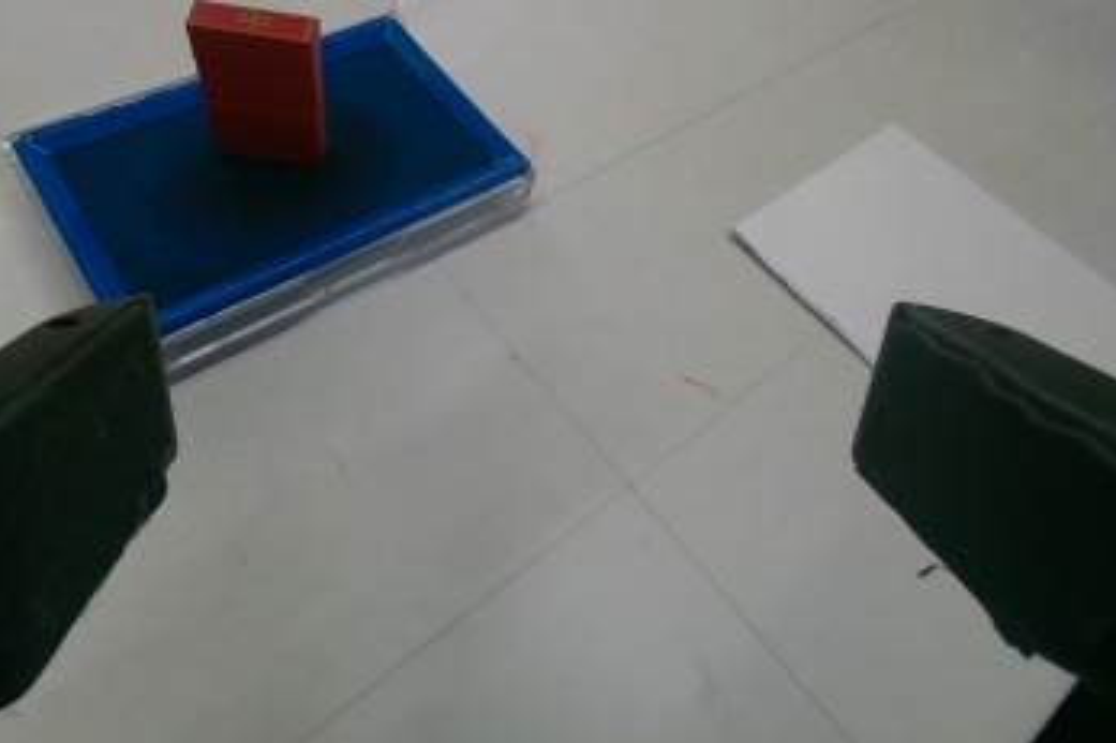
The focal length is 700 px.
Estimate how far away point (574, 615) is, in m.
0.171
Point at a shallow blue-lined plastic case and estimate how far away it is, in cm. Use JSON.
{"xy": [246, 239], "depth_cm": 19.7}
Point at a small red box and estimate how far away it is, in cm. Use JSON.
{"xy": [255, 46], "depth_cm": 17.7}
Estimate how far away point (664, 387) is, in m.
0.206
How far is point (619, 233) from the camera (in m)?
0.233
